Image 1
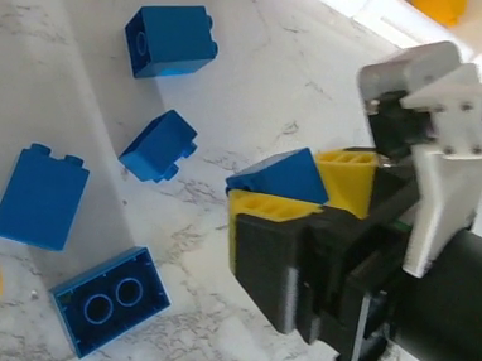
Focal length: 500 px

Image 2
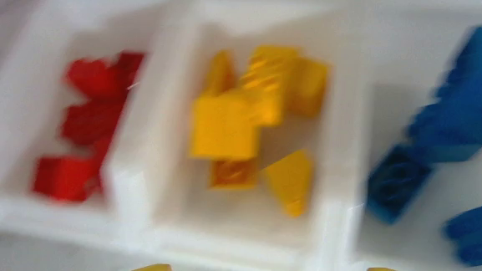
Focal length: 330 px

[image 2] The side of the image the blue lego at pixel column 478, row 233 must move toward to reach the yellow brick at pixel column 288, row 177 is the left.
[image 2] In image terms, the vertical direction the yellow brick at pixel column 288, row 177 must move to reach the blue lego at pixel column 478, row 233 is down.
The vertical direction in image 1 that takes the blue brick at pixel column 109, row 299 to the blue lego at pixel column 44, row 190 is up.
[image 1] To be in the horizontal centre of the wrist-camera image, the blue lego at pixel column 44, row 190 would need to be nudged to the right.
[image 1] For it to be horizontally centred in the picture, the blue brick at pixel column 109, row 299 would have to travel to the right.
